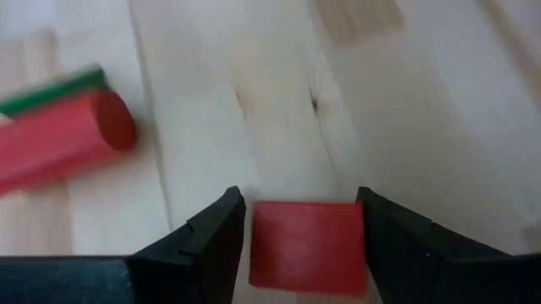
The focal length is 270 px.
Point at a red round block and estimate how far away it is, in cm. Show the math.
Location: (73, 135)
Edge pixels: (49, 106), (72, 174)
Span in the image = √((72 - 49)² + (174 - 106)²) = 72 px
Actual span ≈ 2.8 cm
Depth = focal length × actual span / span in the image = 270 × 2.8 / 72 = 10.5 cm
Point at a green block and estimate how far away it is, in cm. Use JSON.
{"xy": [27, 100], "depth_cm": 11.5}
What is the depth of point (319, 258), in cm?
8.8
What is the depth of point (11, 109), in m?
0.11
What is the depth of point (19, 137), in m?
0.10
